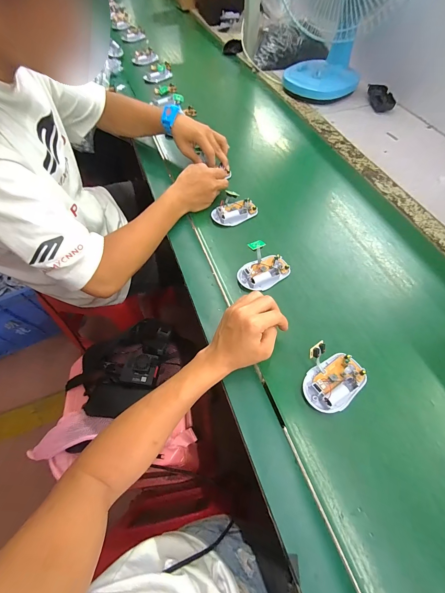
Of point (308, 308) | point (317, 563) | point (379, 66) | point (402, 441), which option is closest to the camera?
point (317, 563)

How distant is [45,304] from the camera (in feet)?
2.794

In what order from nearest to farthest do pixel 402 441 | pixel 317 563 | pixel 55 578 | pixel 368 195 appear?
pixel 55 578, pixel 317 563, pixel 402 441, pixel 368 195

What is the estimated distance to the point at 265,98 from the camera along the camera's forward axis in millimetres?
856

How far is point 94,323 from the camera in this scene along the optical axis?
4.443 feet

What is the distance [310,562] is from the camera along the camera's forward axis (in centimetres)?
27.9

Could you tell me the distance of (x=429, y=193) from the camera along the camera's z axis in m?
0.595

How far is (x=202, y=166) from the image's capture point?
0.551 m

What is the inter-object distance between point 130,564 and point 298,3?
144.7 cm

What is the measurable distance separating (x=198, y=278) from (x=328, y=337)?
235mm

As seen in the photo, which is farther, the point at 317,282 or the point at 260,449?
the point at 317,282

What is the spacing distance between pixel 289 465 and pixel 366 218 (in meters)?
0.474

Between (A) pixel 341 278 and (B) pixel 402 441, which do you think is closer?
(B) pixel 402 441

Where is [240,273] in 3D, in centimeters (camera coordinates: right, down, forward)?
(3.1, -4.1, 47.8)

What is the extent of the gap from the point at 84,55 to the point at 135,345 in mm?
567

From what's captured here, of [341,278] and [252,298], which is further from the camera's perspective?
[341,278]

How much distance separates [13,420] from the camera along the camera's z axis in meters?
1.096

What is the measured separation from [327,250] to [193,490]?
2.504 feet

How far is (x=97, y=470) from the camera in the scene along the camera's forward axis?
0.305 m

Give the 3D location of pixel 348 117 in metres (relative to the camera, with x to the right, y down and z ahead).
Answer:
(0.353, -0.501, 0.766)

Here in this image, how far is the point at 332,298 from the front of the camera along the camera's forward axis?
1.487ft

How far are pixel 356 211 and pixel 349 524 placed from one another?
20.54 inches

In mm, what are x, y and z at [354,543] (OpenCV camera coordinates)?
(146, 274, 294)
